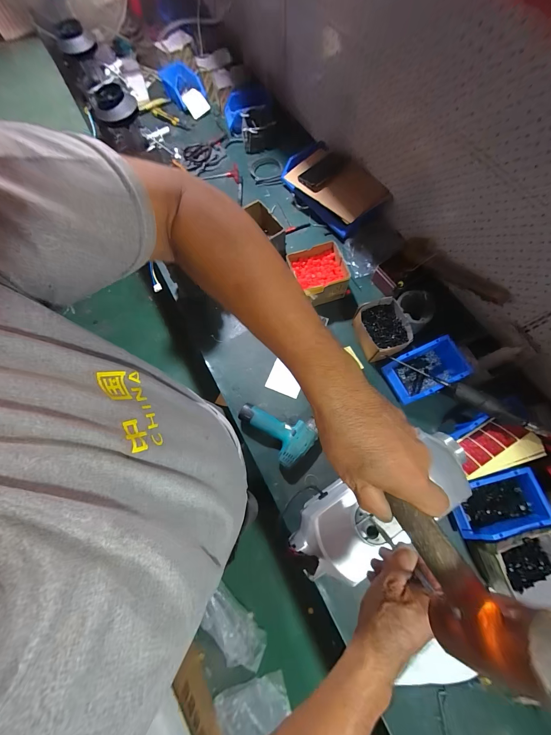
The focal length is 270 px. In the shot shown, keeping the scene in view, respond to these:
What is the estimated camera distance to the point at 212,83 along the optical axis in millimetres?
1060

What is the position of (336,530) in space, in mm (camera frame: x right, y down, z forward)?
(123, 328, 544)

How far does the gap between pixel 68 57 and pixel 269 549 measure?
1.996 meters

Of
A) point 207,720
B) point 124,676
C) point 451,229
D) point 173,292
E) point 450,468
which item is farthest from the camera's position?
point 207,720

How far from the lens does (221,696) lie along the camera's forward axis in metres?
1.099

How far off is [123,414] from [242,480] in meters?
0.221

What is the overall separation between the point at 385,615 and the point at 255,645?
1.216 m

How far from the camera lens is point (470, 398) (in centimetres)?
63.2

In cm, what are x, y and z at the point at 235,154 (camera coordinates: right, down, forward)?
(-15.4, -82.6, 104.9)

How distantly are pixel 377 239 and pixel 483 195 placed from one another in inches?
12.58

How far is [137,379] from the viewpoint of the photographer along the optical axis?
9.26 inches

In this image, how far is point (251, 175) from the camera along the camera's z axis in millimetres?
997

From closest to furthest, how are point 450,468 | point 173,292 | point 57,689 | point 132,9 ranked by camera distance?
point 57,689 → point 450,468 → point 173,292 → point 132,9

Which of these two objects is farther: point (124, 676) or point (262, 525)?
point (262, 525)

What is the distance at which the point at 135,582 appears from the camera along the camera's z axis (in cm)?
17.0

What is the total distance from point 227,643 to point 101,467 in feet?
4.749

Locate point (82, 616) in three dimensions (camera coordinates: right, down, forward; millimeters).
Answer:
(-102, 131, 143)

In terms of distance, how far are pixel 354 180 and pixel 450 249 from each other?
1.214 ft

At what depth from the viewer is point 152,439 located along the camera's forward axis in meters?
0.224

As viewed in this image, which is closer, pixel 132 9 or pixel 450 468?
pixel 450 468

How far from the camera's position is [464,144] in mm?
599

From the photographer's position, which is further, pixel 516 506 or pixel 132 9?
pixel 132 9

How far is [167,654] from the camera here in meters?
0.183
